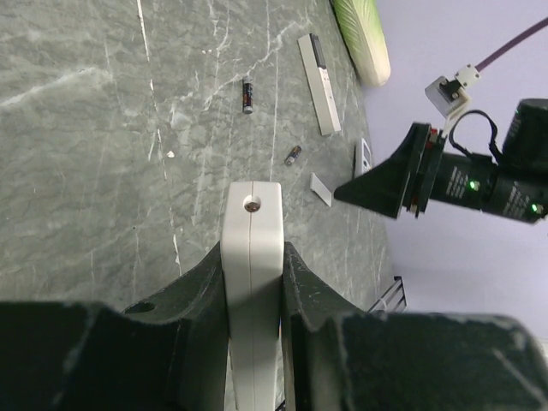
what depth is the point at 473,92 at 68.7 centimeters
Can you tell me whether the point at 206,102 or the point at 134,49 is closer to the camera? the point at 134,49
Between the point at 473,92 and the point at 178,26, what's the distance? 63.6 centimeters
which one closer to camera, the point at 178,26 or the point at 416,252? the point at 178,26
